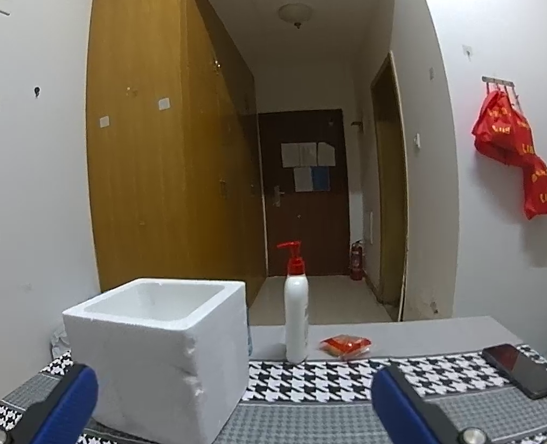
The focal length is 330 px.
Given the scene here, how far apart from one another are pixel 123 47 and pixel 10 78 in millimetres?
694

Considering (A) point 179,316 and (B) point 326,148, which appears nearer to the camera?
(A) point 179,316

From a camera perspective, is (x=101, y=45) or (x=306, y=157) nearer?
(x=101, y=45)

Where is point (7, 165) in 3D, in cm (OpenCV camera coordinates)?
(-107.3, -28.4, 102.9)

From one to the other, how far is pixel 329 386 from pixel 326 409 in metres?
0.059

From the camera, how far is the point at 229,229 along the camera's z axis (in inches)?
95.04

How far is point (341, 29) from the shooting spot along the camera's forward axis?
8.886ft

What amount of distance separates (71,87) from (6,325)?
4.126ft

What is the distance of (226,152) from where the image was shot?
7.860 feet

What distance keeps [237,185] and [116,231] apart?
1.265 m

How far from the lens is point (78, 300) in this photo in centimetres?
145.6

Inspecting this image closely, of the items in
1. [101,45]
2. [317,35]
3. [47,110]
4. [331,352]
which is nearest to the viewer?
[331,352]

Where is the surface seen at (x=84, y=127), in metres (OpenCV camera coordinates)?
(-1.020, -0.567, 1.576)

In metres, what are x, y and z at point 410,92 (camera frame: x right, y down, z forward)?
(0.866, -0.825, 1.835)

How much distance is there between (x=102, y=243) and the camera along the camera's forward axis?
1.643 meters

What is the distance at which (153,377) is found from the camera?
0.958ft

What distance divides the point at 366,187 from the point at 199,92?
232.5 centimetres

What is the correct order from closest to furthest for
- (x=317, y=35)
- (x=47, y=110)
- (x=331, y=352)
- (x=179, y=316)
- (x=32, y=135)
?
(x=179, y=316) → (x=331, y=352) → (x=32, y=135) → (x=47, y=110) → (x=317, y=35)

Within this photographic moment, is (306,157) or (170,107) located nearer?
(170,107)

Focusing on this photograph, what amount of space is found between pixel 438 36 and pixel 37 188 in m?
1.995

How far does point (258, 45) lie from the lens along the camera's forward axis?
306.2cm

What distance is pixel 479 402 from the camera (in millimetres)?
344

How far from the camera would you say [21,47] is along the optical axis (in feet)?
3.397
